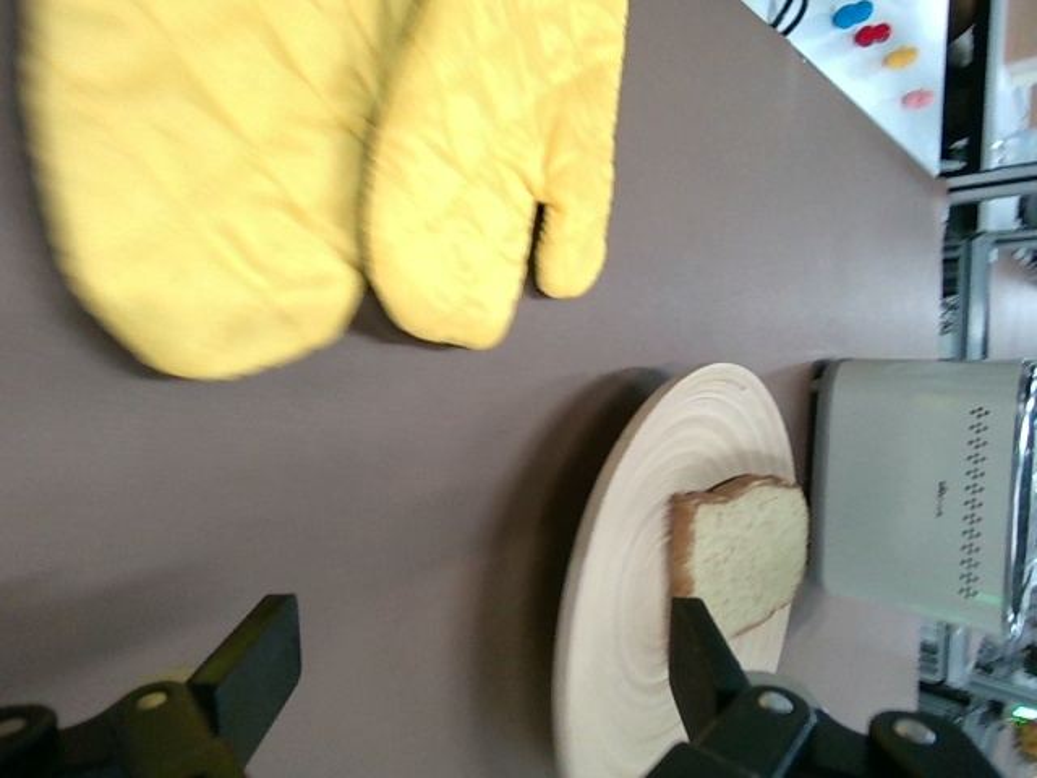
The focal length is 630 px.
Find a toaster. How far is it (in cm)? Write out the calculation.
Pixel: (924, 444)
Edges: (920, 613), (924, 362)
Apparent size = sqrt((924 - 920)^2 + (613 - 362)^2) = 251 px
Physical size ≈ 23.7 cm
Distance = focal length * physical size / apparent size = 630 * 23.7 / 251 = 59.5 cm
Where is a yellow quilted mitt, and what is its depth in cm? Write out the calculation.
Pixel: (200, 125)
Edges: (39, 188), (355, 188)
Apparent size = 355 - 39 = 316 px
Physical size ≈ 9.3 cm
Distance = focal length * physical size / apparent size = 630 * 9.3 / 316 = 18.5 cm
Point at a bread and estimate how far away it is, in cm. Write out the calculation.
Pixel: (736, 534)
Edges: (738, 477), (738, 634)
Apparent size = 634 - 477 = 157 px
Physical size ≈ 10.9 cm
Distance = focal length * physical size / apparent size = 630 * 10.9 / 157 = 43.7 cm
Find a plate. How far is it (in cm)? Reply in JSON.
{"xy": [710, 428], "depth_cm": 41.8}
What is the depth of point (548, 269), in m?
0.31
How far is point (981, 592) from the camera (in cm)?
55.0
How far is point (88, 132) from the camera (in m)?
0.17
